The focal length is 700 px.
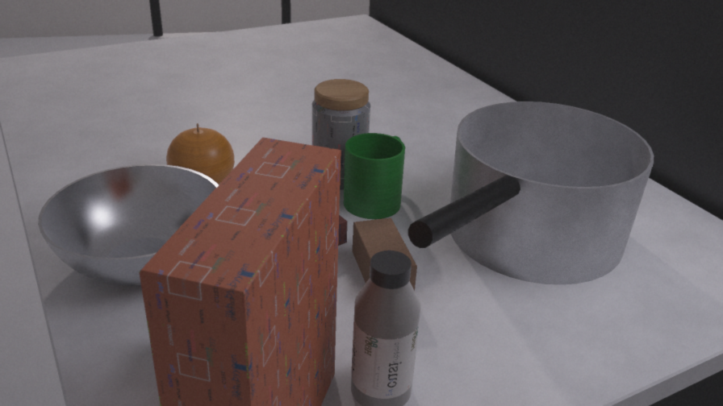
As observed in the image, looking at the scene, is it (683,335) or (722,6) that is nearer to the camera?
(683,335)

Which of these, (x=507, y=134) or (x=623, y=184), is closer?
(x=623, y=184)

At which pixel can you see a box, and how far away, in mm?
(251, 285), 351 mm

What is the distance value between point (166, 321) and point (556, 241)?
1.397ft

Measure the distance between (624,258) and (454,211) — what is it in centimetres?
28.6

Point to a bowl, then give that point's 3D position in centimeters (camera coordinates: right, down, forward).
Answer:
(120, 218), at (-25.7, 1.7, 74.6)

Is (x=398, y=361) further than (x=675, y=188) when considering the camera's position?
No

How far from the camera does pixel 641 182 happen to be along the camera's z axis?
67.7 cm

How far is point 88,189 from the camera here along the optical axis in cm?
72.8

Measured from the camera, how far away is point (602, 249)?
27.35 inches

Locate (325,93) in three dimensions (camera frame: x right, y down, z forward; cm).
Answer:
(-4.1, -12.6, 79.9)

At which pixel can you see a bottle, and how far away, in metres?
(385,333), 0.514 metres

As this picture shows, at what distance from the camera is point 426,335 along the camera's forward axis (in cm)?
63.5

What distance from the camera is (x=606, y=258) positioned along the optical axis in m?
0.707

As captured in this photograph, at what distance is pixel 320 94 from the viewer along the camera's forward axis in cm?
79.6

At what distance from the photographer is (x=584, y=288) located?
0.703 metres

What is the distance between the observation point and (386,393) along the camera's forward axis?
547 millimetres

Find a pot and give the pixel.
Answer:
[539,213]

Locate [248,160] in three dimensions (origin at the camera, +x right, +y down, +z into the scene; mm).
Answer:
(-74, -28, 458)

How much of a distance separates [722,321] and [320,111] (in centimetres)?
46.8

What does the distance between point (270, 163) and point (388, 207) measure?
35.1 cm
